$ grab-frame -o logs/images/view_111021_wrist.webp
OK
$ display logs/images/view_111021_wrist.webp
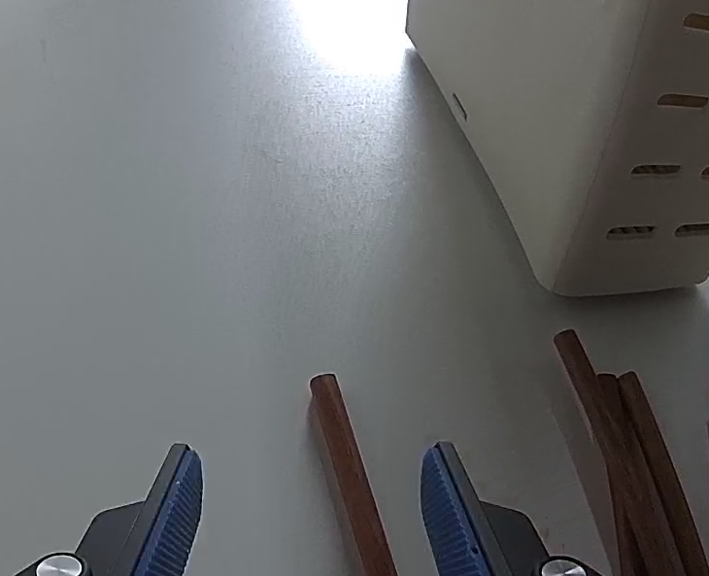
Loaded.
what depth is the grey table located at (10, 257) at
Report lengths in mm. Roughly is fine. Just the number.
198
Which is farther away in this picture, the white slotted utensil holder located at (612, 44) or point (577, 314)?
point (577, 314)
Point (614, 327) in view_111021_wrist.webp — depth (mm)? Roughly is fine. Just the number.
188
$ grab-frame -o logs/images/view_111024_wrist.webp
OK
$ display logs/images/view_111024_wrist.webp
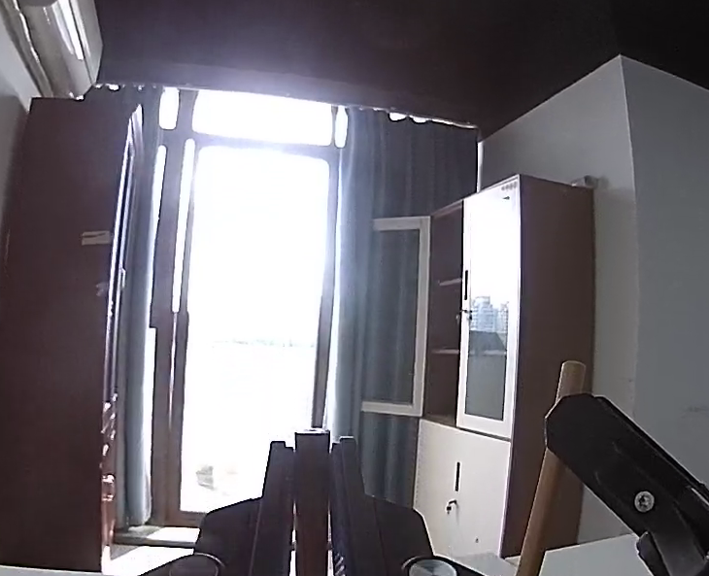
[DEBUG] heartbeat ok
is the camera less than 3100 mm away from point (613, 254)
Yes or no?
Yes.
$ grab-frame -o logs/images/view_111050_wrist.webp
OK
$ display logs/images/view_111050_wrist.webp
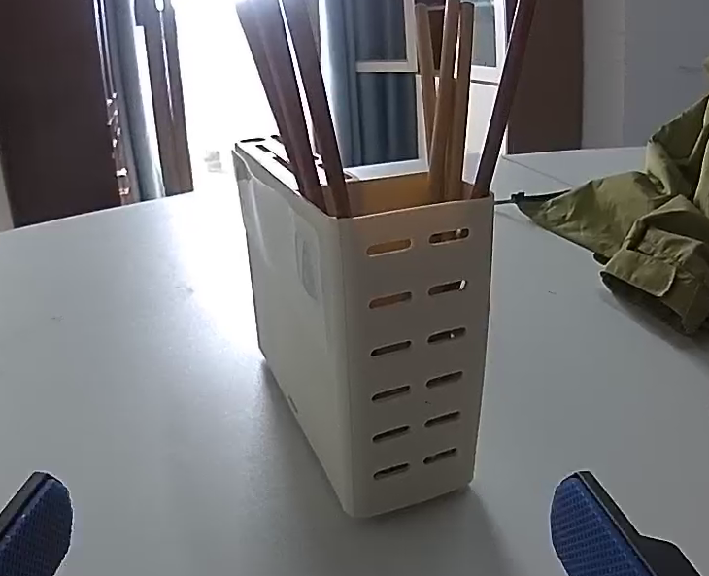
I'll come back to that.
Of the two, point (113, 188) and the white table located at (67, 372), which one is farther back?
point (113, 188)
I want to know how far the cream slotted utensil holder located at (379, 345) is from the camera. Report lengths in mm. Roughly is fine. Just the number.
250
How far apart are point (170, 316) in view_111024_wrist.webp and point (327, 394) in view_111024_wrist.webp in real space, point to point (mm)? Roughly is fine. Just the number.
969
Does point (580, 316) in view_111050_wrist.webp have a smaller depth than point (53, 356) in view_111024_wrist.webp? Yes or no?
Yes.
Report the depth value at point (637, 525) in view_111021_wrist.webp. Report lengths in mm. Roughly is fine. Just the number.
137
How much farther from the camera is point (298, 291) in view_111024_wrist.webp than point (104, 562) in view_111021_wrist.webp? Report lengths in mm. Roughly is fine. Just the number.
3335
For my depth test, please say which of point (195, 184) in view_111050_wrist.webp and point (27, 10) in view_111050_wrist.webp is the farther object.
point (195, 184) in view_111050_wrist.webp
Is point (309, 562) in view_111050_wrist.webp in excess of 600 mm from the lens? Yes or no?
No.
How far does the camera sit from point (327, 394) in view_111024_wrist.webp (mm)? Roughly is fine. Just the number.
3209
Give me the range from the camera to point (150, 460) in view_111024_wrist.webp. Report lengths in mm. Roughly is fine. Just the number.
3039
